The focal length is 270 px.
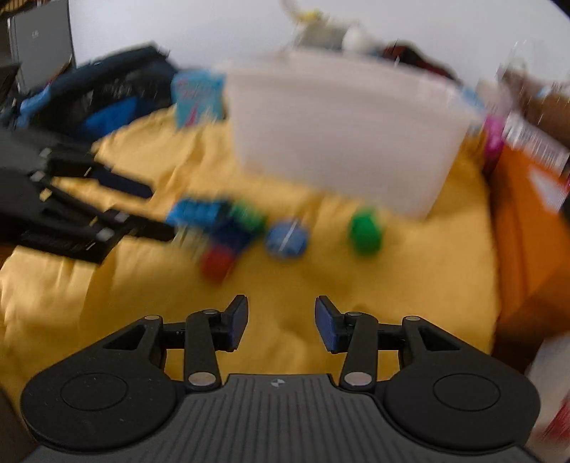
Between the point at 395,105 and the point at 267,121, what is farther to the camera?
the point at 267,121

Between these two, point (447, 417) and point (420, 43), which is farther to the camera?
point (420, 43)

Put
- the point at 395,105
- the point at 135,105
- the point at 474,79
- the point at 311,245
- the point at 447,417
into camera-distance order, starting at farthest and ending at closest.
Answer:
the point at 135,105 → the point at 474,79 → the point at 311,245 → the point at 395,105 → the point at 447,417

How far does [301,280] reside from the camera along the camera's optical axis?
8.05 inches

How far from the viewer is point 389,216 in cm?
25.3

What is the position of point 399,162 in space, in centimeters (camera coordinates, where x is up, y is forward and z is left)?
(7.1, 21.3, -10.2)

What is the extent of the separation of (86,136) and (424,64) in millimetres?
866

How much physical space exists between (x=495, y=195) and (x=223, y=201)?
368 millimetres

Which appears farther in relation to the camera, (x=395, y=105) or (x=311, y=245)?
(x=311, y=245)

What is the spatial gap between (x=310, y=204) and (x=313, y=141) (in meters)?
0.063

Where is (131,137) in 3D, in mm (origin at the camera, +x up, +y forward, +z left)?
(171, 357, 249)

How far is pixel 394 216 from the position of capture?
0.831ft

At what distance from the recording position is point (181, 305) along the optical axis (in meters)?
0.186

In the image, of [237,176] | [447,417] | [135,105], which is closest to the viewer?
[447,417]

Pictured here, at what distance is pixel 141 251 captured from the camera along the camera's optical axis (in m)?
0.218

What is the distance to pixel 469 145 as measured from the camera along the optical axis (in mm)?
284

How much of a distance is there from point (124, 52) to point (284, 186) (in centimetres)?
62.0

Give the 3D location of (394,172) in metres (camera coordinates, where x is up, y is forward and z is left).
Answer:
(0.064, 0.223, -0.100)

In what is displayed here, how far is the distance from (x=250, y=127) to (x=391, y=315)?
0.713 ft

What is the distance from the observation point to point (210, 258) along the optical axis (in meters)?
0.198

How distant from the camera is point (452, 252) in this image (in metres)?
0.218

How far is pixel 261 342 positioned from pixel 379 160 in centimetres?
18.0

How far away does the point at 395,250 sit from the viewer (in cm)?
22.3
